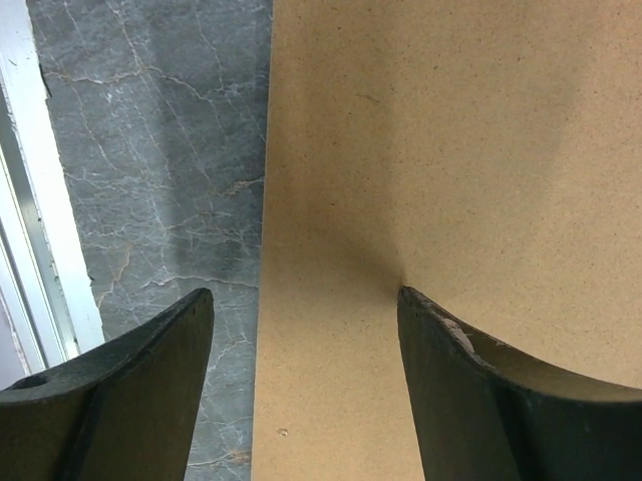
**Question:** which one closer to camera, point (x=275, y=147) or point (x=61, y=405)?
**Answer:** point (x=61, y=405)

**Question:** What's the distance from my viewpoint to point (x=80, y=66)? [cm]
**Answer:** 12.6 centimeters

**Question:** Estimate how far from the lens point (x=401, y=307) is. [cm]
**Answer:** 14.1 centimeters

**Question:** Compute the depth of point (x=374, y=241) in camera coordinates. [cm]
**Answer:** 14.7 centimeters

